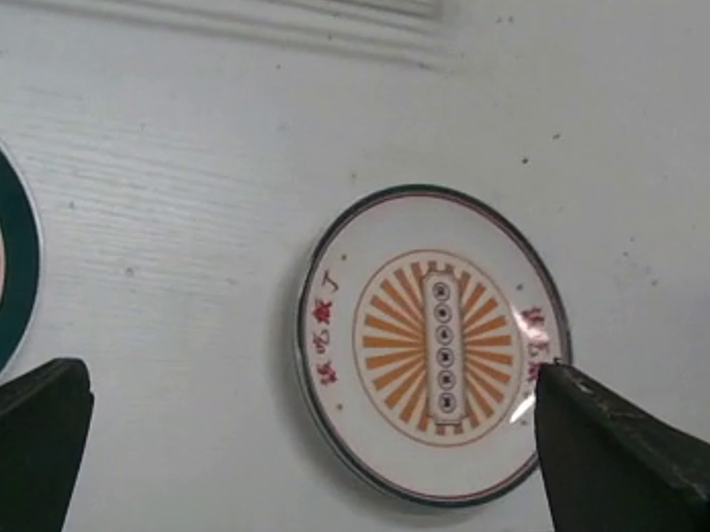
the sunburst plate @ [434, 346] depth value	46.6 cm
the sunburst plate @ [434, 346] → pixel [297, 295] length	9.4 cm
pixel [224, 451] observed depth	39.5 cm
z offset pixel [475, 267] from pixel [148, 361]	10.6 cm
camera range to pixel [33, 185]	38.4 cm
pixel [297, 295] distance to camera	42.0 cm
